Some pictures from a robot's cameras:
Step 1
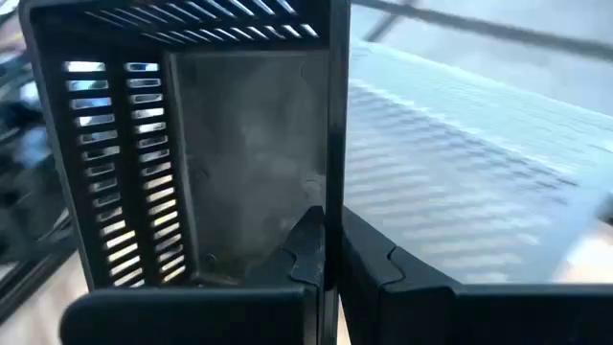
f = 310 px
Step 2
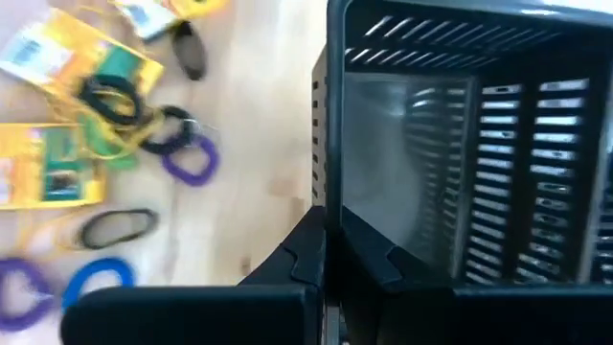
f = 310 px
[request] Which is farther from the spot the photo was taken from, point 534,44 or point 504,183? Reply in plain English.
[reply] The farther one is point 504,183.
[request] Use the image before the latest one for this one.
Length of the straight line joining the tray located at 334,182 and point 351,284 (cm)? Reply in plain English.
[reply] About 2.8 centimetres.
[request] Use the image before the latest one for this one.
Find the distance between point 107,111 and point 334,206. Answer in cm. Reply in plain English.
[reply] About 14.9 centimetres, straight-line.
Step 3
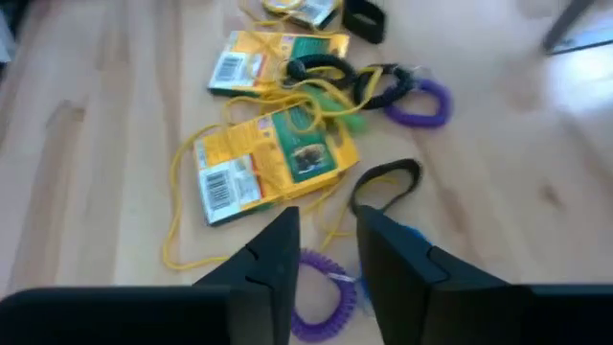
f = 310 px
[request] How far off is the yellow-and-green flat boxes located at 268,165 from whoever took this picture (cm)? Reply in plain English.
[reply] Roughly 22.6 centimetres.
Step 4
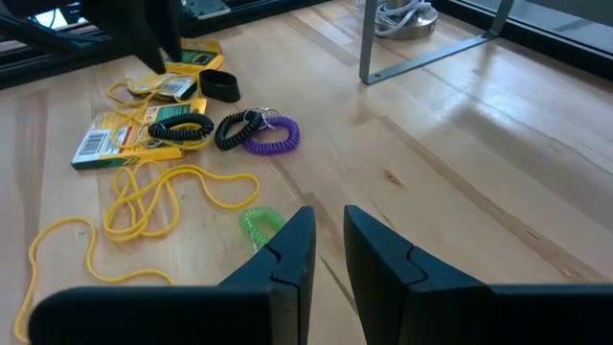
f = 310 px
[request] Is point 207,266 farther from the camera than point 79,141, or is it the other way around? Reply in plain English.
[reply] It would be point 79,141.
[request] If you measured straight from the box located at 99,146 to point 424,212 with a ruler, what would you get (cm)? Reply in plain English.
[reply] Best guess: 28.7 centimetres.
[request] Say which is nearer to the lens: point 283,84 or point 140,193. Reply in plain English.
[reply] Pretty sure it's point 140,193.
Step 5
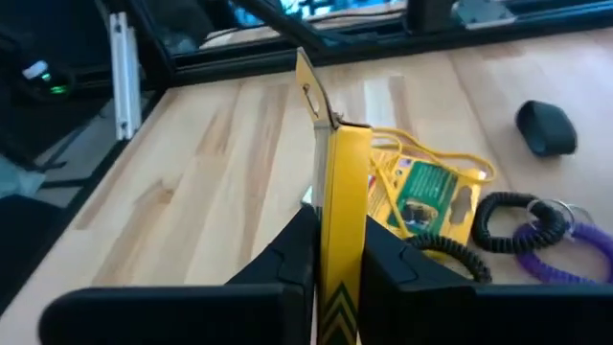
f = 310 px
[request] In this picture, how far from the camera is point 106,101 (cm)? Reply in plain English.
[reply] It's about 45.3 centimetres away.
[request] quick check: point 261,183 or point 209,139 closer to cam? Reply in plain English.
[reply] Point 261,183, it seems.
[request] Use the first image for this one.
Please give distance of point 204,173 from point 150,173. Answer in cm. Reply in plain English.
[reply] 3.2 centimetres or so.
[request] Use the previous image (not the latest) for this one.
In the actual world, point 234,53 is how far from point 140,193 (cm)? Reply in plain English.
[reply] About 24.0 centimetres, straight-line.
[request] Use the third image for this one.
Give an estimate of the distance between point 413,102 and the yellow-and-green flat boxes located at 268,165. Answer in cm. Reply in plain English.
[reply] Around 12.9 centimetres, point to point.
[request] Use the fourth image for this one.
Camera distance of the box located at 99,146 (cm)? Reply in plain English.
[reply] About 28.3 centimetres from the camera.
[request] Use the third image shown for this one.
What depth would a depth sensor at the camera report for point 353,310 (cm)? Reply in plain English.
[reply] I'd estimate 18.6 centimetres.
